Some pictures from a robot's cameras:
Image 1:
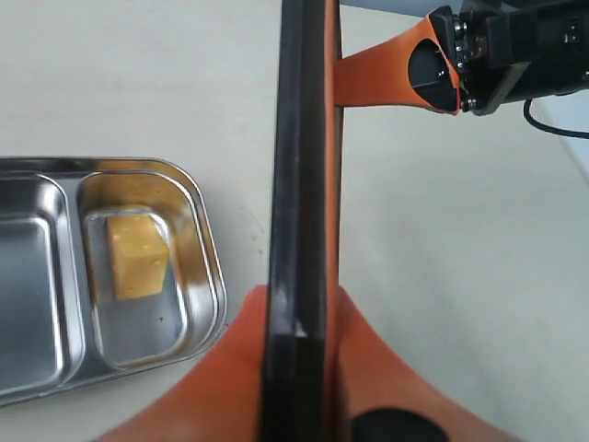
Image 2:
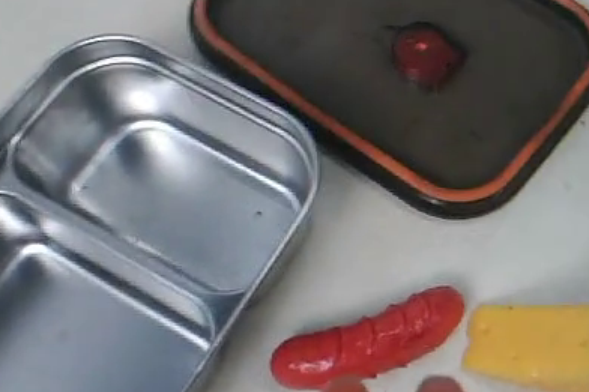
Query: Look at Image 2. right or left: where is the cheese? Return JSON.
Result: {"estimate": "right"}
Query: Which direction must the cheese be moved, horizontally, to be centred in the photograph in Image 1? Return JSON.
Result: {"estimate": "right"}
